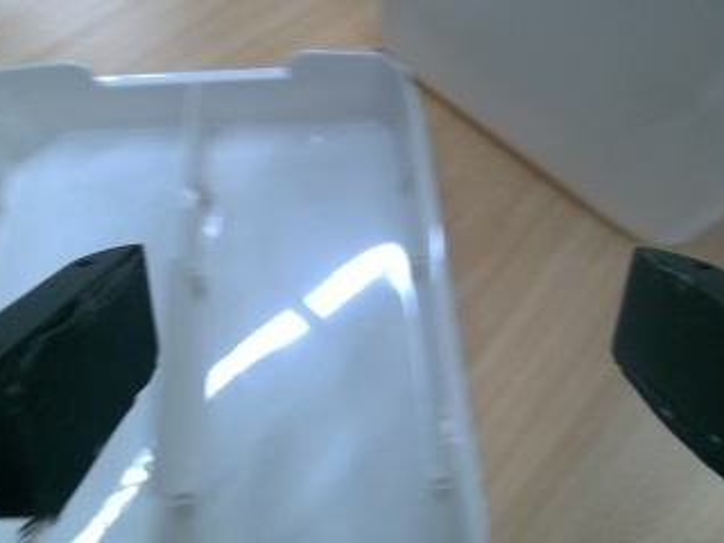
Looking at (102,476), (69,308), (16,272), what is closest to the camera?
(69,308)

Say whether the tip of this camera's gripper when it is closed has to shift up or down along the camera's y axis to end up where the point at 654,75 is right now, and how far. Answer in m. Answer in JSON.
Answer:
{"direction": "up", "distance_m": 0.062}

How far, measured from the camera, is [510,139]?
0.200 metres

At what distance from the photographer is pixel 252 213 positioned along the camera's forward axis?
7.57 inches

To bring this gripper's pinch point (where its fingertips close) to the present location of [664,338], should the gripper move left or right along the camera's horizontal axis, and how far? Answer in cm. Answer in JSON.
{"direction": "right", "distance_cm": 3.9}

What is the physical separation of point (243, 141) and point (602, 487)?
0.605 ft

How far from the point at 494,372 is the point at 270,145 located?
0.127m

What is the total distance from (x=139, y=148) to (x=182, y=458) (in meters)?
0.125

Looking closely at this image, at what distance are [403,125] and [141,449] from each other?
0.157 metres

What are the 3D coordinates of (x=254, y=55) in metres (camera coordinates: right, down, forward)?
(-0.050, -0.101, 0.226)

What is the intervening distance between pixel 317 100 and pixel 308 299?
87 mm

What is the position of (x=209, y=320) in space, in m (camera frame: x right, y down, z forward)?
(-0.055, 0.017, 0.174)

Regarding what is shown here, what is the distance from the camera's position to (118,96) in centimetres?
19.0

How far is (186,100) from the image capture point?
0.647ft

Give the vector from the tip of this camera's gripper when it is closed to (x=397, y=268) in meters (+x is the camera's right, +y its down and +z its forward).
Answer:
(0.005, -0.008, 0.073)

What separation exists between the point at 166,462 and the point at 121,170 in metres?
0.116

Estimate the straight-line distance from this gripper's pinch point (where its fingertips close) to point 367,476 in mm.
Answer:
73

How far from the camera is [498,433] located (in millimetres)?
163

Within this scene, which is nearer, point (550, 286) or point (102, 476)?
point (102, 476)

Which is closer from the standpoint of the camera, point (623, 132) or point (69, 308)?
point (69, 308)

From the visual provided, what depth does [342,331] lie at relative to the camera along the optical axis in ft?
0.573

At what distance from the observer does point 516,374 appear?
17.1cm

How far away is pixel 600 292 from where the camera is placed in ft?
0.603

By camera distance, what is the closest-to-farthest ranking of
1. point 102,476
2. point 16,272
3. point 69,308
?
point 69,308 → point 102,476 → point 16,272

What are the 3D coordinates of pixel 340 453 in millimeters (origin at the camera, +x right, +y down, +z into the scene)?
(-7, 59, 158)

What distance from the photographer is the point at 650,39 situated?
0.434 ft

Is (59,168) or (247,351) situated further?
(59,168)
